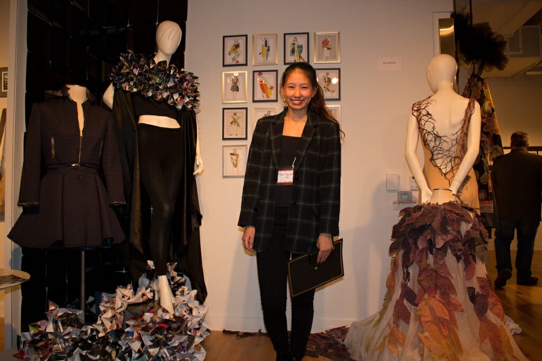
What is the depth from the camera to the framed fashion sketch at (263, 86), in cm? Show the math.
Edge pixels: (265, 70), (265, 102)
Physical size across the line of sight ≈ 26.5 cm
Size in the image = 102 − 70 = 32 px
Focal length ≈ 350 px
Distance = focal length × physical size / size in the image = 350 × 26.5 / 32 = 289.8 cm
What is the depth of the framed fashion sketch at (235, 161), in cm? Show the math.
Edge pixels: (235, 145), (235, 177)
Physical size across the line of sight ≈ 27.0 cm
Size in the image = 177 − 145 = 32 px
Distance = focal length × physical size / size in the image = 350 × 27.0 / 32 = 295.3 cm
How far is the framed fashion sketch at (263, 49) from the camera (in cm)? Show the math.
Edge pixels: (265, 34), (265, 65)
Physical size across the line of sight ≈ 26.0 cm
Size in the image = 65 − 34 = 31 px
Distance = focal length × physical size / size in the image = 350 × 26.0 / 31 = 293.5 cm
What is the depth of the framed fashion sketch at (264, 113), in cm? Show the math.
Edge pixels: (252, 112), (278, 112)
Physical size across the line of sight ≈ 21.2 cm
Size in the image = 278 − 252 = 26 px
Distance = focal length × physical size / size in the image = 350 × 21.2 / 26 = 285.4 cm
